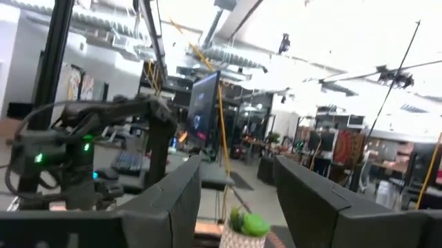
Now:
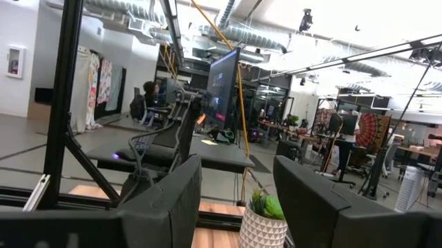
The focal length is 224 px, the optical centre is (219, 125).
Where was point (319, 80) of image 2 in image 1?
[298, 99]
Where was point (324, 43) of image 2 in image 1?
[302, 65]
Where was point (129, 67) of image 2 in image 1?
[111, 83]
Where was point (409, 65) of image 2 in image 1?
[379, 87]
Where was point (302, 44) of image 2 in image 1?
[281, 65]
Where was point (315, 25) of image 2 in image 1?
[292, 48]
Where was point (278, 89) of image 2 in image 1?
[260, 107]
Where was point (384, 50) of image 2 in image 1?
[355, 73]
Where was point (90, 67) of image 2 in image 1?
[70, 82]
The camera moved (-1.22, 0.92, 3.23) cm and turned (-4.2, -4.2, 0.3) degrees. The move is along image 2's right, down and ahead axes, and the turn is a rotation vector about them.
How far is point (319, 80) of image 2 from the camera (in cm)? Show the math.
Same point in image 1: (298, 99)
Lens distortion: small
Corrected for the turn = (298, 99) rotated by (4.2, 4.2, -0.3) degrees = (318, 81)
Disparity in x = 318 − 319 = -1 px, too small to triangulate
Estimated depth ≈ 541.3 cm
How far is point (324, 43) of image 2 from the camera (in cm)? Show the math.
Same point in image 1: (302, 65)
Lens distortion: small
Corrected for the turn = (302, 65) rotated by (4.2, 4.2, -0.3) degrees = (323, 44)
Disparity in x = 323 − 324 = -1 px, too small to triangulate
Estimated depth ≈ 445.3 cm
